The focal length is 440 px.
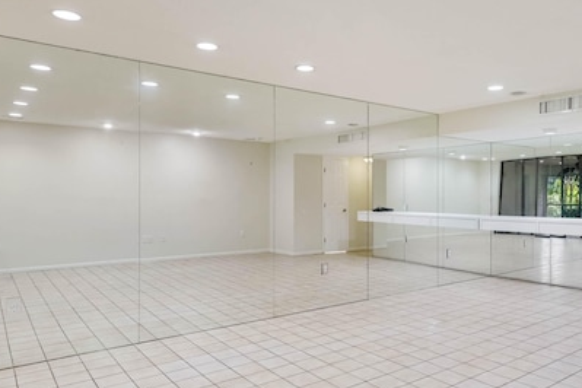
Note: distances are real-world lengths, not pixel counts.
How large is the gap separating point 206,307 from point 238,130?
215 cm

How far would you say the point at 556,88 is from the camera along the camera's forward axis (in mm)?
4614

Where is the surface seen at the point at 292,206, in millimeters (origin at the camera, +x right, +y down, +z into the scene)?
(56, 194, 6878)

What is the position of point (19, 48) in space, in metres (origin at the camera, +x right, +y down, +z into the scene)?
(-2.18, -1.18, 3.99)

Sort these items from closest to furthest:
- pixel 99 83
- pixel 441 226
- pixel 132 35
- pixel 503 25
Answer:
pixel 503 25 < pixel 132 35 < pixel 99 83 < pixel 441 226

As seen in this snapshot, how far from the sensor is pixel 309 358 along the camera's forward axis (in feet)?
11.8

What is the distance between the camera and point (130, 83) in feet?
14.7

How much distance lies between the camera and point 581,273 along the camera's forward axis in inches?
234

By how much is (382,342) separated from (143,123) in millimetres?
3166

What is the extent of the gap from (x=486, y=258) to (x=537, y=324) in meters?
2.87

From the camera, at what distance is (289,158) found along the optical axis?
21.1 feet

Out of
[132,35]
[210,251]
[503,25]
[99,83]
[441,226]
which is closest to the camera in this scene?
[503,25]

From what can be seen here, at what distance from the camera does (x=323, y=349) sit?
3.79 meters

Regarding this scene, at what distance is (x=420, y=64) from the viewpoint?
405 centimetres

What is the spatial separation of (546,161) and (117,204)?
19.0 ft

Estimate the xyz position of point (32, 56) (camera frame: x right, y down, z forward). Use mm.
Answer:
(-2140, -1159, 4113)

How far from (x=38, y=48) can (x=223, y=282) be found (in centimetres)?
312

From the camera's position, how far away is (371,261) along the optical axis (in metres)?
6.55

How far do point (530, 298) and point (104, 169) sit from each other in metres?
5.19

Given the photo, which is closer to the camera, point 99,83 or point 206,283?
point 99,83

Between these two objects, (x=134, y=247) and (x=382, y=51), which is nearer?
(x=382, y=51)

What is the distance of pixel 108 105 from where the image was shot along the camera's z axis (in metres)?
4.69

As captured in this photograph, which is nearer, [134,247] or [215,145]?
[134,247]
